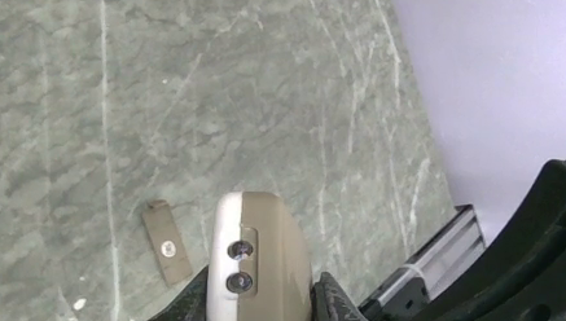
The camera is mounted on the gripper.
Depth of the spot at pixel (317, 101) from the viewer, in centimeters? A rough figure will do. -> 55
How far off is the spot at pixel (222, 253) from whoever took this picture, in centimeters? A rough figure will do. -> 11
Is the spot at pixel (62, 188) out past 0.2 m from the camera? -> yes
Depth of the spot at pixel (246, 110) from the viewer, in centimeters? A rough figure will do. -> 48
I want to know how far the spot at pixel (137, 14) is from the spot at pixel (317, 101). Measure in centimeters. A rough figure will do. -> 20
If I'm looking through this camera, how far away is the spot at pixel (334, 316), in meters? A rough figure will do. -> 0.11
